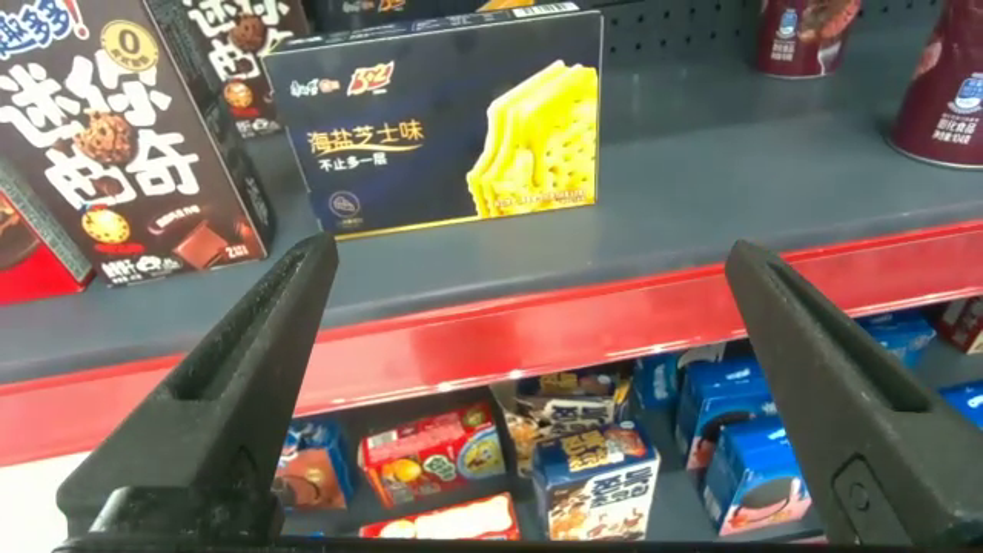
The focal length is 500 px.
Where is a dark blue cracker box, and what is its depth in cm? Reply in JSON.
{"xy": [446, 131], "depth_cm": 26.3}
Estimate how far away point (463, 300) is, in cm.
25.2
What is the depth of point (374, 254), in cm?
28.4
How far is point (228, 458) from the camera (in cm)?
7.5
